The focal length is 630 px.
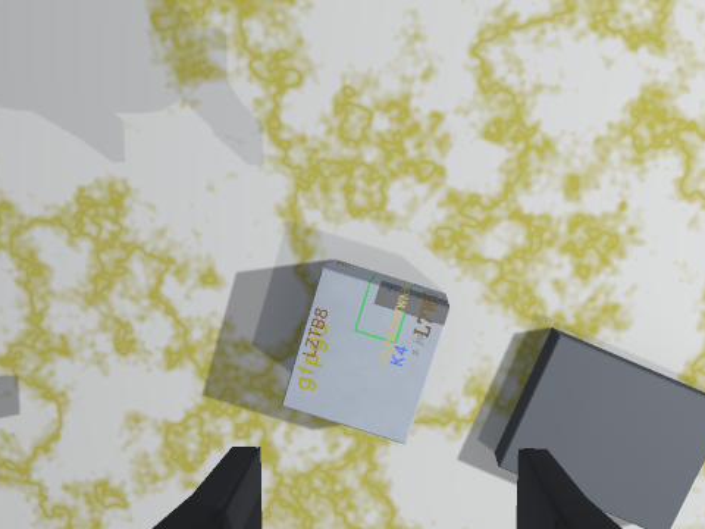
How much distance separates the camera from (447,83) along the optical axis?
0.35m

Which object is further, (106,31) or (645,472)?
(106,31)

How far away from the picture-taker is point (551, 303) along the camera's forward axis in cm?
35.4

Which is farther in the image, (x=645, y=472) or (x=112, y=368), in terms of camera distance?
(x=112, y=368)

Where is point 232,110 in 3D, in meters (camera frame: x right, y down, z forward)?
(-0.067, -0.087, 0.362)

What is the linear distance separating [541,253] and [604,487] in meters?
0.13

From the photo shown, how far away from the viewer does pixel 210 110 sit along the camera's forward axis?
0.36m

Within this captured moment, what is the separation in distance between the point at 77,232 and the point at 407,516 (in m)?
0.26

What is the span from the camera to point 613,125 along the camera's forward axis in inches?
13.42

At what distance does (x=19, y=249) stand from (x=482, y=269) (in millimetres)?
271

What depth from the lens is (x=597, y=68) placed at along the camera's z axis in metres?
0.34

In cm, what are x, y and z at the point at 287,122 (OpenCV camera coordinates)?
(-3.7, -8.0, 36.0)

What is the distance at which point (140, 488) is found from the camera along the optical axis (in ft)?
1.28

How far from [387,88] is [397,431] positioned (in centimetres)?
18.6

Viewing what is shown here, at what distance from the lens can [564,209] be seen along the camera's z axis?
34.8 centimetres

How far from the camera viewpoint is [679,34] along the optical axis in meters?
0.33
